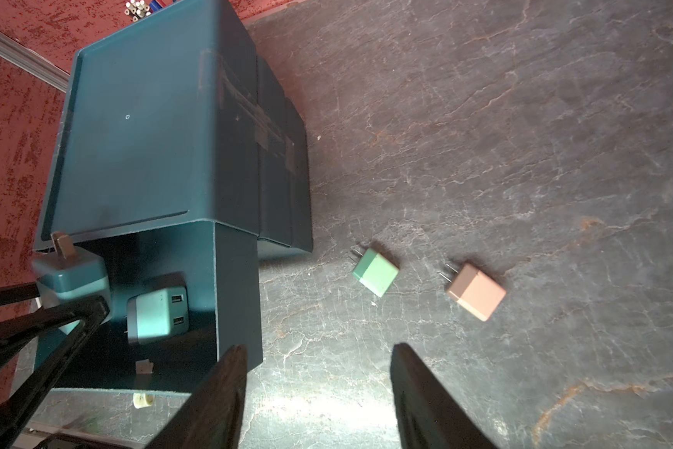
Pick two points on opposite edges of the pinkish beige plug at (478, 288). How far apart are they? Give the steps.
Physical size ≈ 4.1 cm
Edge pixels: (464, 307), (487, 276)
Size in the image = √((487 − 464)² + (307 − 276)²) = 39 px
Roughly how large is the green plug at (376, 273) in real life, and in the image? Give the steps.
Physical size ≈ 4.5 cm
Edge pixels: (360, 260), (390, 284)
Size in the image = √((390 − 360)² + (284 − 260)²) = 38 px
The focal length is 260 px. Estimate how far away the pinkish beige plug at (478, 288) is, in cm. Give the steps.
Depth = focal length × physical size ÷ size in the image = 260 × 4.1 ÷ 39 = 27.3 cm
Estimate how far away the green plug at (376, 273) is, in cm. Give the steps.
Depth = focal length × physical size ÷ size in the image = 260 × 4.5 ÷ 38 = 30.8 cm
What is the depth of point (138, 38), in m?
0.25
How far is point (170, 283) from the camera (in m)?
0.26
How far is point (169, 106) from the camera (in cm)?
21.5
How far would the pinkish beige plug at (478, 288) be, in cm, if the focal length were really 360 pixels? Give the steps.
Depth = focal length × physical size ÷ size in the image = 360 × 4.1 ÷ 39 = 37.8 cm
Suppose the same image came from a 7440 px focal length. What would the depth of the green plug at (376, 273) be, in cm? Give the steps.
Depth = focal length × physical size ÷ size in the image = 7440 × 4.5 ÷ 38 = 881.1 cm
